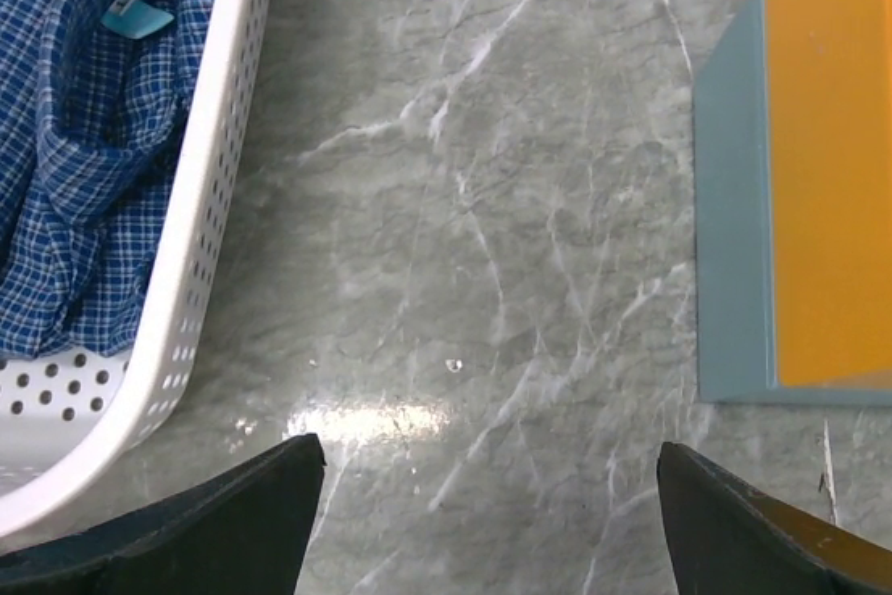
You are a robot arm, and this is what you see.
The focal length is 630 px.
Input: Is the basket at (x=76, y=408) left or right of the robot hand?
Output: The basket at (x=76, y=408) is positioned to the gripper's left.
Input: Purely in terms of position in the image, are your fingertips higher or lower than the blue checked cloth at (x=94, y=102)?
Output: In the image, the fingertips appear lower than the blue checked cloth at (x=94, y=102).
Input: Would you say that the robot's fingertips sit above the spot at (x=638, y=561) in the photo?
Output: Yes.
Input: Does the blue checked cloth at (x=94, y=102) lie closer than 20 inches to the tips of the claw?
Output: Yes
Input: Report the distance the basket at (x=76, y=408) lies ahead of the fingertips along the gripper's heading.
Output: The axial distance from the jaws to the basket at (x=76, y=408) is 0.079 meters.
